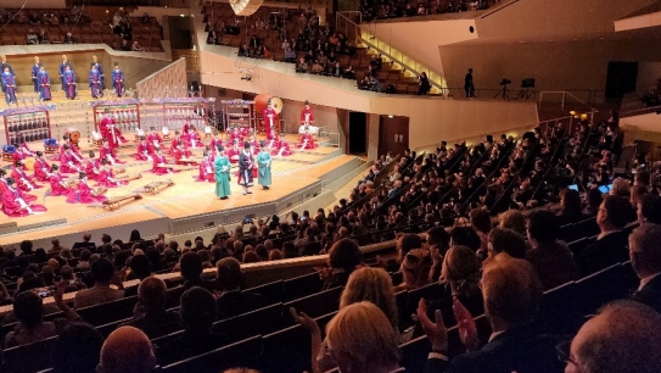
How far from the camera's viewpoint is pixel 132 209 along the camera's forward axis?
48.6 feet

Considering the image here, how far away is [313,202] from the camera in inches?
700

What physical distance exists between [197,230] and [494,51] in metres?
11.6

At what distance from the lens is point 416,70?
22.1 meters

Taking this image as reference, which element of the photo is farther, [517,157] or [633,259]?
[517,157]

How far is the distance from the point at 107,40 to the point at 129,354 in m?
25.8

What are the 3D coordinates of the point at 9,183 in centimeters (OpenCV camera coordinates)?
(-694, -5, 1460)

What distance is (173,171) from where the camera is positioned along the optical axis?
60.9 ft

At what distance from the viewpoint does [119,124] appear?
2327 centimetres

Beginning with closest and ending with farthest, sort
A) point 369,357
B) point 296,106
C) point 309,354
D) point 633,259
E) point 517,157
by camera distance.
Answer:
1. point 369,357
2. point 633,259
3. point 309,354
4. point 517,157
5. point 296,106

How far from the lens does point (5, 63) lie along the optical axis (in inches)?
865

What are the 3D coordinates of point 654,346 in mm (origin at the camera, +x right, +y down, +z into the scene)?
(820, 405, 1563)

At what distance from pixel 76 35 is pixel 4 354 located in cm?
2378

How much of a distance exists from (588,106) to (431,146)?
4.88 m

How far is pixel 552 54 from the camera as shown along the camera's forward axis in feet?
66.4

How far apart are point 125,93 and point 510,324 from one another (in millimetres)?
24713

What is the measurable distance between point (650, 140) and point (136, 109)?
16806 millimetres

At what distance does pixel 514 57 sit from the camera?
814 inches

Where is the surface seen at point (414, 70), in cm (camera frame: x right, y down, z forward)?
(289, -397, 2211)

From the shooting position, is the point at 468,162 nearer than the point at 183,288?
No

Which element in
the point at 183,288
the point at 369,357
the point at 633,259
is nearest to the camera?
the point at 369,357

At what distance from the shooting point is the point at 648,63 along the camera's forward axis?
1875cm
